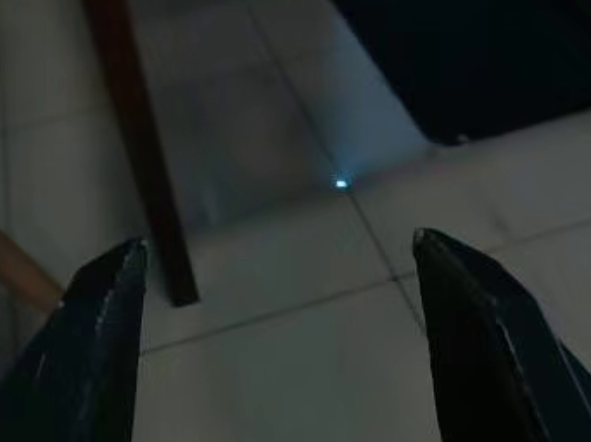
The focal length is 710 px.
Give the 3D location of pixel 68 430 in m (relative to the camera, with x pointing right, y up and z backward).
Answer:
(-0.022, -0.021, -0.070)

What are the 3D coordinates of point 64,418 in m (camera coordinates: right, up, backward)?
(-0.023, -0.020, -0.071)

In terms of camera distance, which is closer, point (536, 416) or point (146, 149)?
point (536, 416)

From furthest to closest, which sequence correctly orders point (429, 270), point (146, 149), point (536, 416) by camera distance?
point (146, 149) → point (429, 270) → point (536, 416)

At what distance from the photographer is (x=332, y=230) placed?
1053 mm

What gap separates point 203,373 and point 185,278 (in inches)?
4.88

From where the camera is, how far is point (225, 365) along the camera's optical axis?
92.3cm

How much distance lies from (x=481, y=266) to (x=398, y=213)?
978mm

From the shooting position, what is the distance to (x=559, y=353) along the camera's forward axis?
0.08 metres

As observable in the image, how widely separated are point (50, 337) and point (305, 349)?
0.86m

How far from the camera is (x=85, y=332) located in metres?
0.08

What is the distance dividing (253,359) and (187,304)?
0.413ft

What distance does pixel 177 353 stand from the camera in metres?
0.94

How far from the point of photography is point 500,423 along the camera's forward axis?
81mm

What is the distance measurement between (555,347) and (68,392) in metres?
0.05

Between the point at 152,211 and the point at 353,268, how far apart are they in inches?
12.48

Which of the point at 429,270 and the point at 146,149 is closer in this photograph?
the point at 429,270

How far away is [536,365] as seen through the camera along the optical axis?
80 millimetres

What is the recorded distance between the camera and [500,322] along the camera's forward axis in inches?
3.37

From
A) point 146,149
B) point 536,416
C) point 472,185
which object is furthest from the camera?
point 472,185

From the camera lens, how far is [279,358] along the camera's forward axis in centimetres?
92.7

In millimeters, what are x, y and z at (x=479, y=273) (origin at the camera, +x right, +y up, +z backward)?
(24, -7, -96)
